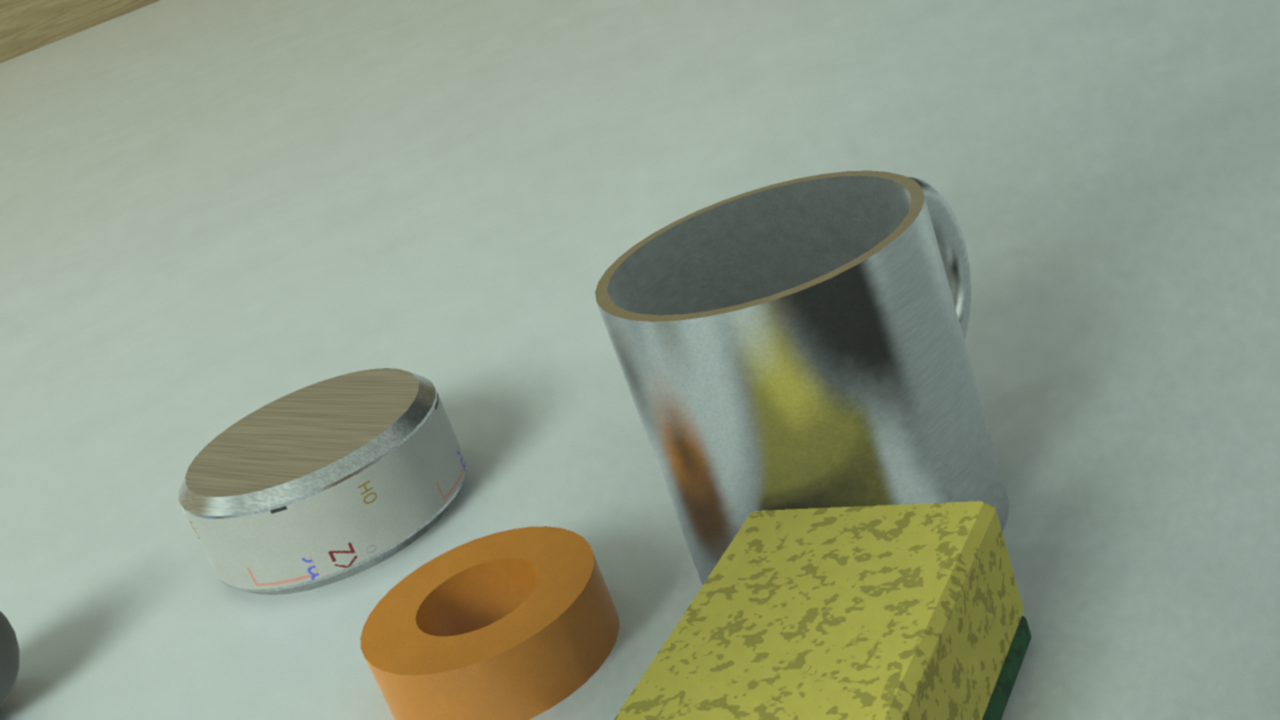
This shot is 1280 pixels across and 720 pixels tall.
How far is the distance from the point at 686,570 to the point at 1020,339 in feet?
0.421

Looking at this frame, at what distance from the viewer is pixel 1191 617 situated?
0.307 meters

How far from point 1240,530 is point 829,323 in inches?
3.96

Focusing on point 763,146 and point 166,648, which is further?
point 763,146

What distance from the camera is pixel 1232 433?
14.28 inches

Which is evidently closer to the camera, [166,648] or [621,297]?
[621,297]

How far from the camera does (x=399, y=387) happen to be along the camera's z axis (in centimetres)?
47.8

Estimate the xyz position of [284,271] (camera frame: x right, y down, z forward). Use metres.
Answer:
(-0.187, -0.047, 0.803)

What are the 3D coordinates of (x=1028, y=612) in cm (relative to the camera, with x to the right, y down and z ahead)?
(8.3, 5.4, 32.6)

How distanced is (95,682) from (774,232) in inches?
9.33

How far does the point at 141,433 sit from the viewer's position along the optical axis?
637mm

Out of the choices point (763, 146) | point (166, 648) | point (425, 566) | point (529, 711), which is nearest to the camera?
point (529, 711)

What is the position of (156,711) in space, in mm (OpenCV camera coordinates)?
(-132, 96, 415)

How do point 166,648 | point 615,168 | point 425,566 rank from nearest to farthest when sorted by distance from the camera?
point 425,566
point 166,648
point 615,168

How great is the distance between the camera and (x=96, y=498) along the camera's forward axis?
0.584m

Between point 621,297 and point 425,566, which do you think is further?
point 425,566

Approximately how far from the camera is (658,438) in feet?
1.143

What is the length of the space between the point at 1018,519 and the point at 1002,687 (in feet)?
0.226

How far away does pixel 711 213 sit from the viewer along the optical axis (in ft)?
1.258

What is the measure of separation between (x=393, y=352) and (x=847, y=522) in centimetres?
34.2

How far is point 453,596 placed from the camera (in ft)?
1.273

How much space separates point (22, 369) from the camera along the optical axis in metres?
0.800
